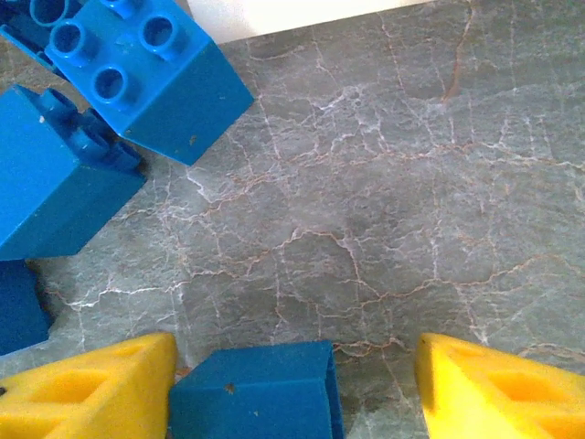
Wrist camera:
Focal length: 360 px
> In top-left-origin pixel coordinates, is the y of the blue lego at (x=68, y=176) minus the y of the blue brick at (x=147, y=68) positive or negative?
positive
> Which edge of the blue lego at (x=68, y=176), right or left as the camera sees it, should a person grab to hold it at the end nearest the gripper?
right
